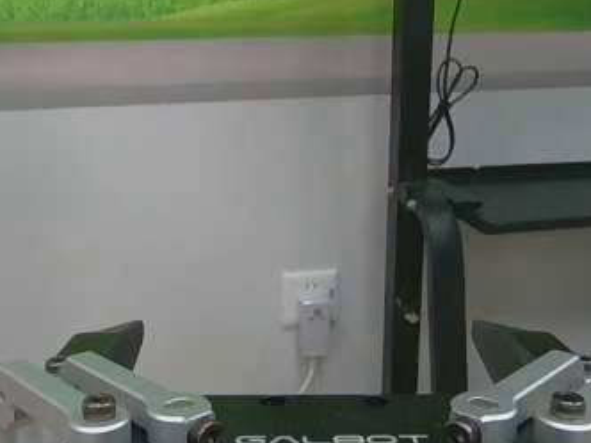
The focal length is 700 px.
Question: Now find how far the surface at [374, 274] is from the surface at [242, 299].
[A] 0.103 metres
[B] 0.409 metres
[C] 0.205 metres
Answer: C

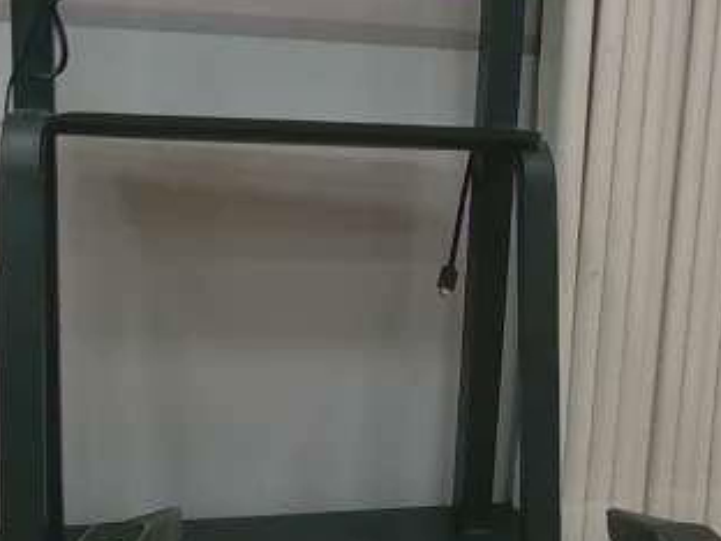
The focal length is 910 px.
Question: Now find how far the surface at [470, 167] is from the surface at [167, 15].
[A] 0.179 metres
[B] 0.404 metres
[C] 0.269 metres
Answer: B

